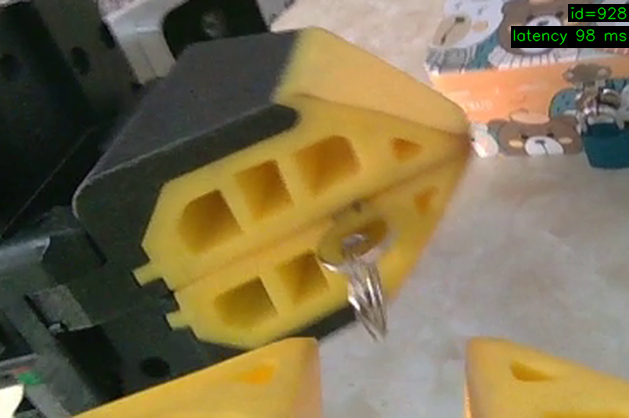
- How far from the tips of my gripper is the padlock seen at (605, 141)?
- 10.6 inches
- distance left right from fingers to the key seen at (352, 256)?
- left 0.3 inches
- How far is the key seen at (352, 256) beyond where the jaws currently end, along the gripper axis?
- 1.3 inches
